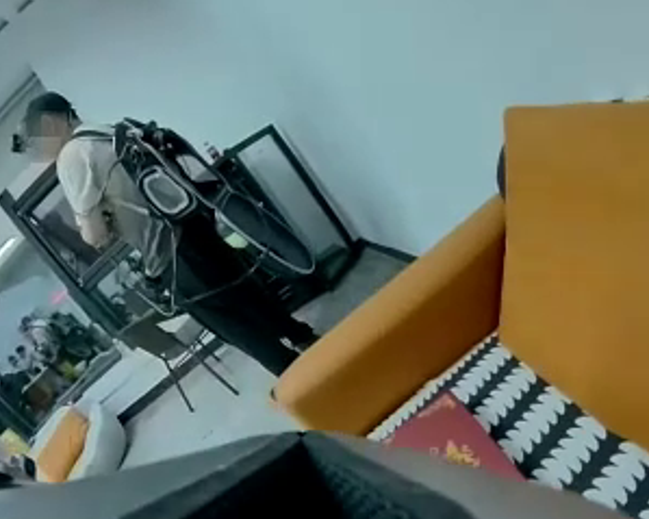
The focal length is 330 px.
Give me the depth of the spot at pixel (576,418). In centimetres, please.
33.9
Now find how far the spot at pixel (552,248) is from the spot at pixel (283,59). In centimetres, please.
119.5
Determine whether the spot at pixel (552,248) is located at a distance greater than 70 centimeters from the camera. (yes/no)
No
